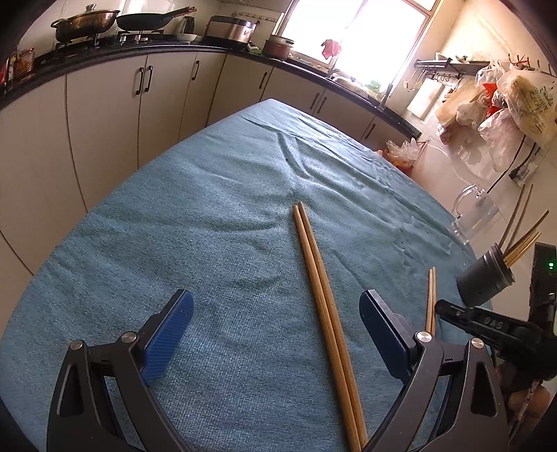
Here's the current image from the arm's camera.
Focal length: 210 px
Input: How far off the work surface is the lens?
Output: It's 12.5 centimeters up.
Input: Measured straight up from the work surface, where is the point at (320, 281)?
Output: Its height is 0.0 centimeters.
